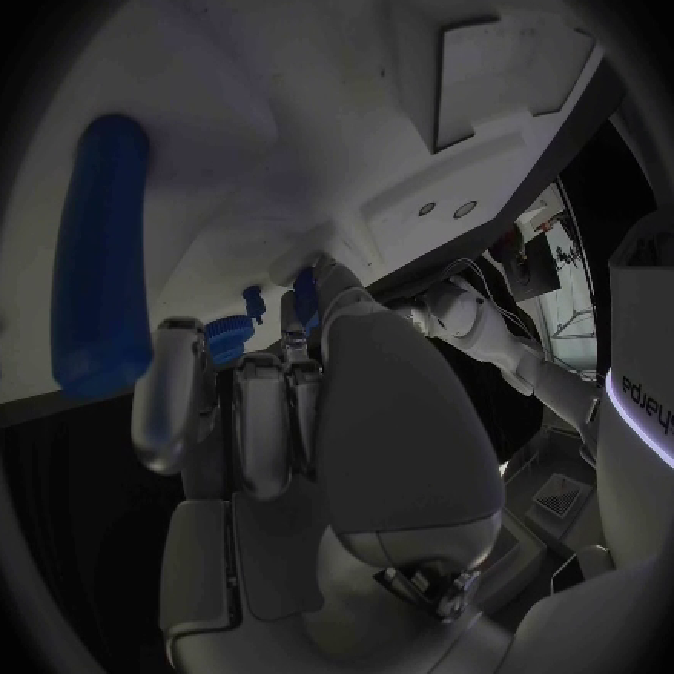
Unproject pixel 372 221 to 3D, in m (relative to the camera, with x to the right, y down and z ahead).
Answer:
(0.021, -0.056, 0.116)

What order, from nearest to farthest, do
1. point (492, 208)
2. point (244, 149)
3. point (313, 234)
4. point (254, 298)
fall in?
point (244, 149), point (313, 234), point (254, 298), point (492, 208)

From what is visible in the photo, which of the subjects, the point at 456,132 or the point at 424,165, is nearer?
the point at 456,132

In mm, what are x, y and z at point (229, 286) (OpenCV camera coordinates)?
(-68, -26, 118)

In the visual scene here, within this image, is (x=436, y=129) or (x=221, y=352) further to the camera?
(x=221, y=352)

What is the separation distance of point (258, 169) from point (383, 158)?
0.055 m

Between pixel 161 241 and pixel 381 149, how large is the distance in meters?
0.087

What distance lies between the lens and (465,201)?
128 millimetres

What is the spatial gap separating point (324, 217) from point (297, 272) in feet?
0.126

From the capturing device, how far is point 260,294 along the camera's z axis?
15.0 centimetres

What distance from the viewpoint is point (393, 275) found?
0.293 m

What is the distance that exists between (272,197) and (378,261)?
0.455ft

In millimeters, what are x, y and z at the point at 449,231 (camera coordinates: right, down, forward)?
(113, -87, 181)

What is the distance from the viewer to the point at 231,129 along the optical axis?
0.034m

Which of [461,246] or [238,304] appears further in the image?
[461,246]

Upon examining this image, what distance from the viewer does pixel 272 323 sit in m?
0.234

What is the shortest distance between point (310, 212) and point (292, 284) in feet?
0.181

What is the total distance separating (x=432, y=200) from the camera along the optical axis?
0.371 feet

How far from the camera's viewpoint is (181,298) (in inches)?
3.90

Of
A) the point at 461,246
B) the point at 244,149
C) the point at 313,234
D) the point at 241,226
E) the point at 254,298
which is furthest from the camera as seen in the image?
the point at 461,246

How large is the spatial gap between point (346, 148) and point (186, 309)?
0.117m

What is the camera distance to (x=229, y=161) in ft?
0.134

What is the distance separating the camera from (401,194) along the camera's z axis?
103 millimetres
